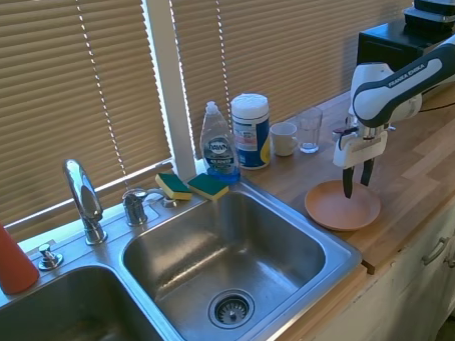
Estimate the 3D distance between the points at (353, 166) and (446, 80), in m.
0.337
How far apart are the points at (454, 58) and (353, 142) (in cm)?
32.0
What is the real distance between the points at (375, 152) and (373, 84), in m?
0.273
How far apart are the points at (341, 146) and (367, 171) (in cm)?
16.7
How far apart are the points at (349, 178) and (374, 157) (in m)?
0.113
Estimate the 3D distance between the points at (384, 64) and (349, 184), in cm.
31.3
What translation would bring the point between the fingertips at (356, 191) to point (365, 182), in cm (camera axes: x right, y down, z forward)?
2.8, -2.3, 1.8
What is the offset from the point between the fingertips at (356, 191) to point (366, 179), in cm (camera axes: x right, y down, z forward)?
3.0, -3.1, 1.4
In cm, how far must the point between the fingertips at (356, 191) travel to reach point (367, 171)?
6.2
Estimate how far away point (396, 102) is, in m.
0.819
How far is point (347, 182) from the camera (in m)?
1.037
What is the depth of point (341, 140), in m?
0.964
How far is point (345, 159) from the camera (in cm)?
97.1
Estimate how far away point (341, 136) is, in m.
0.961
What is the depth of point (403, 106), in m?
0.876
